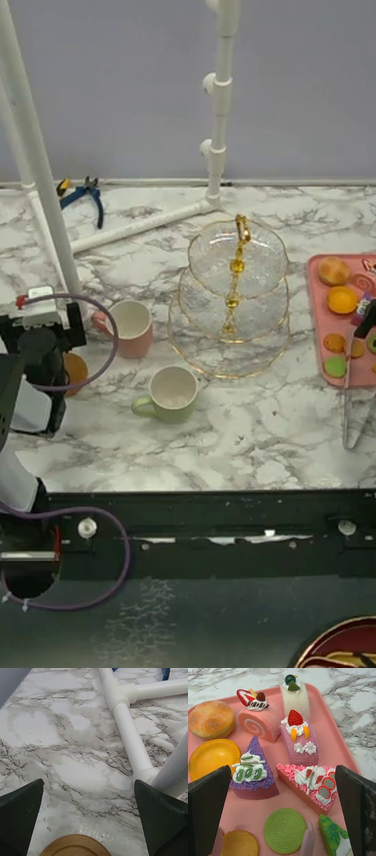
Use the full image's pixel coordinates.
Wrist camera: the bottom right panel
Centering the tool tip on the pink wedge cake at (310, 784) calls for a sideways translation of 2.7 cm right.
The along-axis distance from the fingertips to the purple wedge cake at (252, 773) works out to 1.9 cm.
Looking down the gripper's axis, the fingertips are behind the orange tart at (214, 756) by 5.2 cm.
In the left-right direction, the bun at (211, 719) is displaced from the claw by 9.6 cm left.
